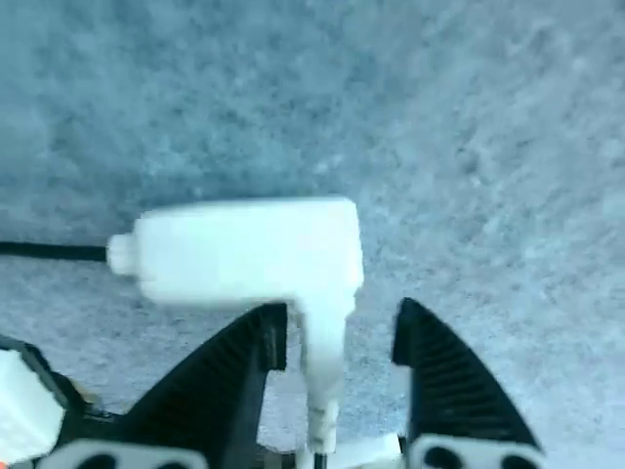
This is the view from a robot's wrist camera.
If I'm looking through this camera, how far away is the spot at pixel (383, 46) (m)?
From the viewpoint of this photo, the spot at pixel (383, 46) is 0.089 metres away.
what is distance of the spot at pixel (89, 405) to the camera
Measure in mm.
Looking through the camera, the spot at pixel (89, 405) is about 175 millimetres away.
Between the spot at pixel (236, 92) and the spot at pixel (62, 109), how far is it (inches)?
In the real scene, the spot at pixel (62, 109) and the spot at pixel (236, 92) are separated by 1.4 inches, point to point.
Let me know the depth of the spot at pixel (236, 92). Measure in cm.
The camera is separated from the spot at pixel (236, 92) by 9.3 centimetres.
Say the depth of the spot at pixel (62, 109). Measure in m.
The spot at pixel (62, 109) lies at roughly 0.092 metres from the camera.
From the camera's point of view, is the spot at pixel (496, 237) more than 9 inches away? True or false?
False
